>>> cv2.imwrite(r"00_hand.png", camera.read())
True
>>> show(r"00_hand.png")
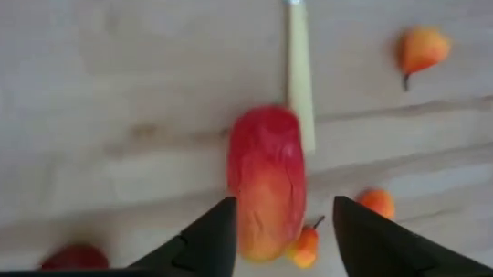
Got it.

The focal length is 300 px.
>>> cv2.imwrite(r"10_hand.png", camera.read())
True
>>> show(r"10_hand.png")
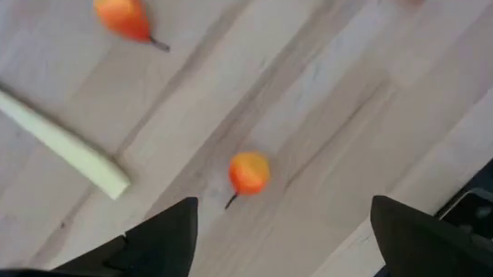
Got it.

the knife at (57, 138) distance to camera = 8.3 inches
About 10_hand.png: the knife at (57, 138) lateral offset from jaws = Left by 6.0 inches
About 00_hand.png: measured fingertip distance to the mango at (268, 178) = 3.0 inches
